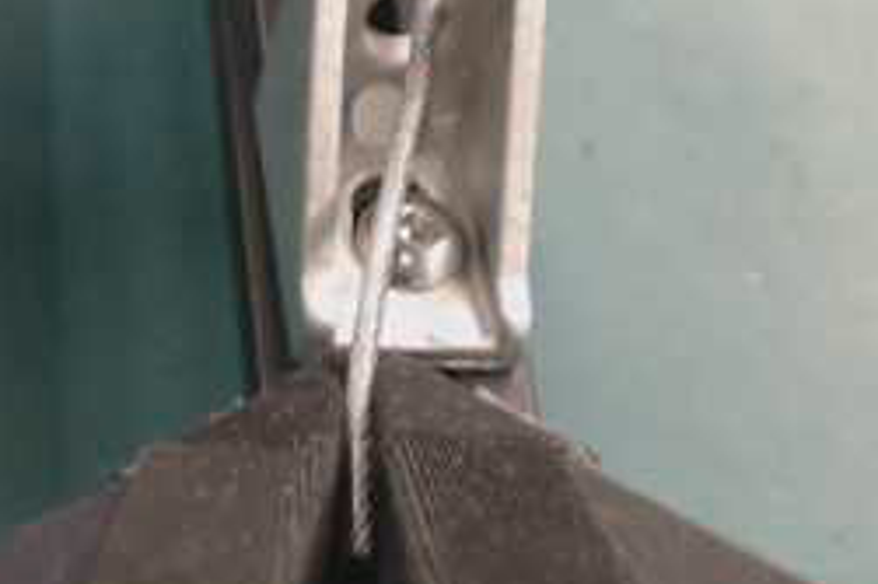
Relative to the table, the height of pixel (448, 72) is 4.7 cm.
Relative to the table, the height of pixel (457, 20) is 5.2 cm.
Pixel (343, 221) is 4.1 cm above the table.
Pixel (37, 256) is 0.0 cm above the table.
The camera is 17.8 cm above the table.
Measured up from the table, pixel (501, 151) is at 4.7 cm.
